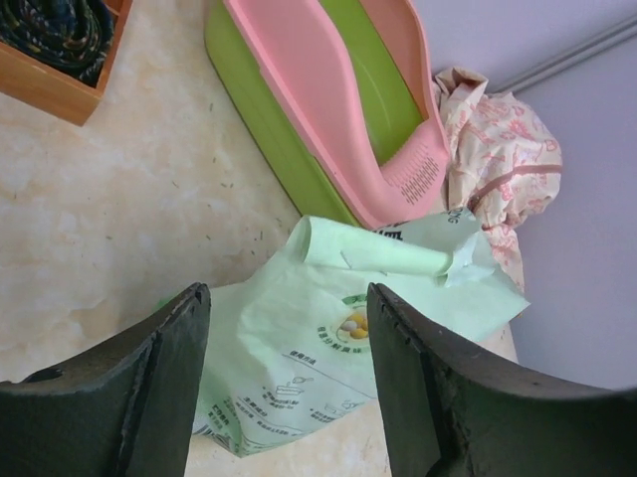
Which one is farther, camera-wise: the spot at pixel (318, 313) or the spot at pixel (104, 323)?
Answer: the spot at pixel (104, 323)
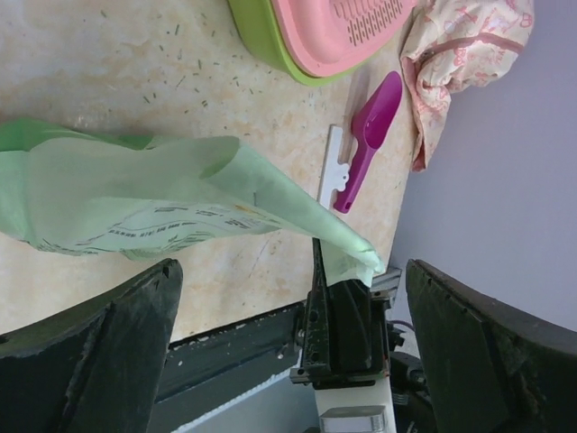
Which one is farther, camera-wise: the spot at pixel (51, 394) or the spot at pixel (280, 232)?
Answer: the spot at pixel (280, 232)
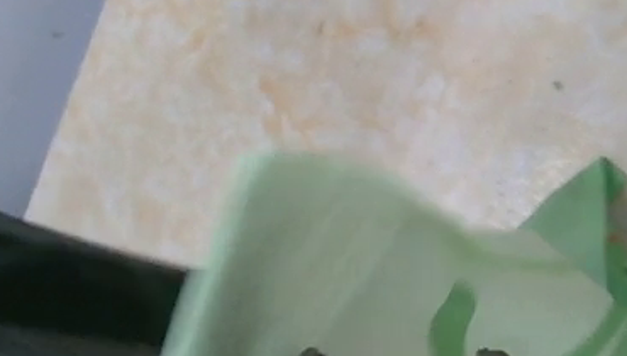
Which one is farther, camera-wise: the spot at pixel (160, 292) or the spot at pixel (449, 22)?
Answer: the spot at pixel (449, 22)
